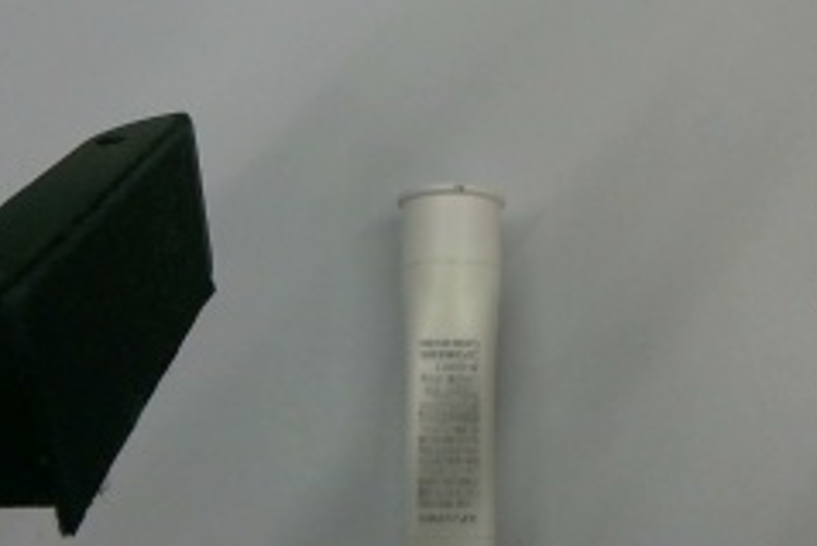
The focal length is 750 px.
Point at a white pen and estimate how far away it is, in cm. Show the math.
Pixel: (451, 372)
Edge pixels: (406, 389), (496, 389)
Apparent size = 496 - 406 = 90 px
Actual size ~ 2.0 cm
Depth = focal length * actual size / apparent size = 750 * 2.0 / 90 = 16.7 cm
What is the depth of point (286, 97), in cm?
21.6
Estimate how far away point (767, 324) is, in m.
0.189
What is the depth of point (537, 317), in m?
0.192
